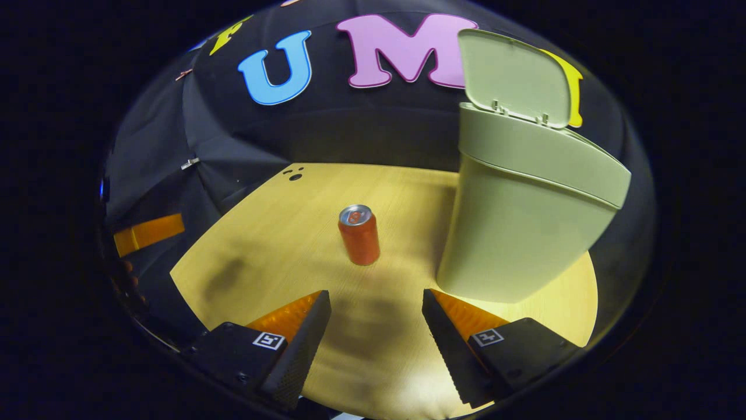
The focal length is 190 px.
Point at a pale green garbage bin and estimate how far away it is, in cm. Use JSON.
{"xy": [509, 206], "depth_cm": 13.0}
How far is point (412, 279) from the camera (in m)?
0.304
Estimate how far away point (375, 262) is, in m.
0.343
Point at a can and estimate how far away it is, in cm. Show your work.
Location: (358, 229)
Edges: (342, 237), (377, 232)
Apparent size = √((377 − 342)² + (237 − 232)²) = 35 px
Physical size ≈ 5.6 cm
Depth = focal length × physical size / apparent size = 190 × 5.6 / 35 = 30.4 cm
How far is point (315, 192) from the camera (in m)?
0.578
